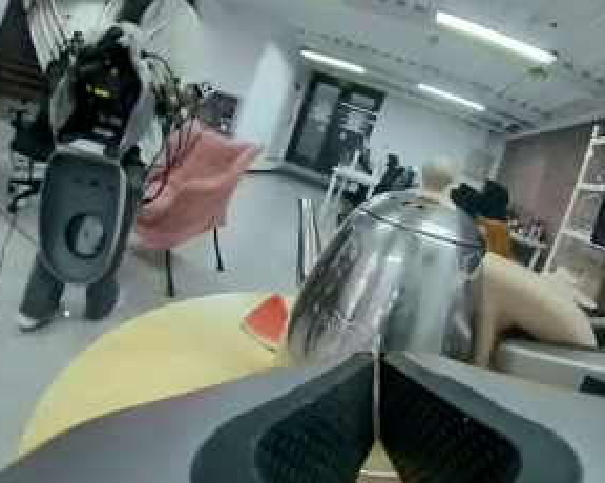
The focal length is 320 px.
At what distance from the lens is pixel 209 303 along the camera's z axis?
0.472 meters

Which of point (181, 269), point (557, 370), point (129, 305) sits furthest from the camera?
point (181, 269)

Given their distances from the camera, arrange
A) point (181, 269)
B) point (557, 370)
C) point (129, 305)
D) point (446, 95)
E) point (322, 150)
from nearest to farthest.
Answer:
1. point (557, 370)
2. point (129, 305)
3. point (181, 269)
4. point (446, 95)
5. point (322, 150)

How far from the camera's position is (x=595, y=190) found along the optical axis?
186.5cm

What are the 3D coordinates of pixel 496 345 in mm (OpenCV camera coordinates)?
(110, 64, 160)

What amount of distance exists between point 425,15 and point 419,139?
84.67 inches

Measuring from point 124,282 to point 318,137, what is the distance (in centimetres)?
417.3

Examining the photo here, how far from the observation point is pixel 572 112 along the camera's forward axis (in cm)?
319.4

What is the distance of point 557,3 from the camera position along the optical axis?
164.8 cm

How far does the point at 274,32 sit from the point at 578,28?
4288mm

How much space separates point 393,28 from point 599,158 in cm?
305.1

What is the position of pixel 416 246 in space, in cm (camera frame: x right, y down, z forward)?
(6.0, 0.4, 15.9)

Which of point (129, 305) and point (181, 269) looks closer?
point (129, 305)

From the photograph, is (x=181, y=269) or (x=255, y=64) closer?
(x=181, y=269)

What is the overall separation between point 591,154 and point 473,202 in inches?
55.84

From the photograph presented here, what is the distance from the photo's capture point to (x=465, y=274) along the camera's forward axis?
0.158 m

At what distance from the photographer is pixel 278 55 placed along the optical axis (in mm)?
4741

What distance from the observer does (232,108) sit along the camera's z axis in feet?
15.601

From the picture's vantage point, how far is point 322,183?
17.390ft

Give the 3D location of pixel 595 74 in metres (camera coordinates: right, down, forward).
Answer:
(3.234, -1.843, 2.281)

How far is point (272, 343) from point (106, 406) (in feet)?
0.657

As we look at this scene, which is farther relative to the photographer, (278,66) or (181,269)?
(278,66)

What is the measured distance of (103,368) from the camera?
0.303m
